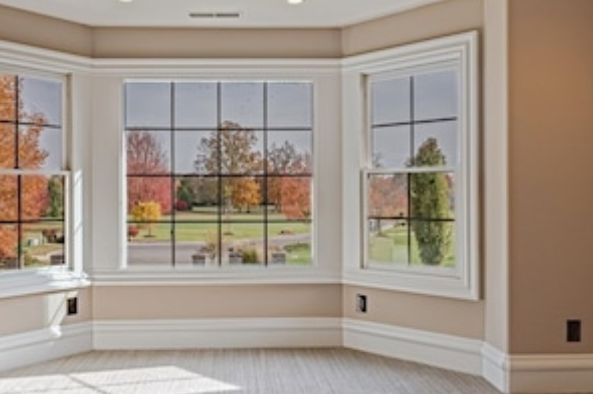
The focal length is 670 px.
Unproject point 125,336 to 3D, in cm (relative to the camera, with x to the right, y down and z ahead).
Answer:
(-126, 102, 476)

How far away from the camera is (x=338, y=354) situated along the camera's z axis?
15.6 feet

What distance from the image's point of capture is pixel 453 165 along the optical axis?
4516 mm

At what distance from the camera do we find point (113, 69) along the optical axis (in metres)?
4.78

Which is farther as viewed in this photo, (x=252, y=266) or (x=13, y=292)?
(x=252, y=266)

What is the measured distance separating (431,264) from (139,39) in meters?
2.61

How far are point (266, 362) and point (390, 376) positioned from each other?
0.82 metres

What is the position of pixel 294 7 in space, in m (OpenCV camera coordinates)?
(-0.03, -1.24, 4.46)

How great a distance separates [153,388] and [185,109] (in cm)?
212

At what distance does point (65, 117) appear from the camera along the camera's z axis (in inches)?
182

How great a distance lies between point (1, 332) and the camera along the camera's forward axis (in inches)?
162

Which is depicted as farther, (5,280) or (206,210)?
(206,210)

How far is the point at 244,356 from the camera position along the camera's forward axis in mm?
4604

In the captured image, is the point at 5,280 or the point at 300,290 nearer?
the point at 5,280

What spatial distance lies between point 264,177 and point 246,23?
113 cm

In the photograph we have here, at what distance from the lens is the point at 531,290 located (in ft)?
13.1

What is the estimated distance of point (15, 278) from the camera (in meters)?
4.24

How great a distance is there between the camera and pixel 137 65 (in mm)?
4805

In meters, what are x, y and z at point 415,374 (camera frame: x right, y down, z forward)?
(0.73, 1.12, 4.29)

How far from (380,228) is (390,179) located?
352 mm

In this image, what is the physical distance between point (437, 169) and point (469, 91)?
1.78ft
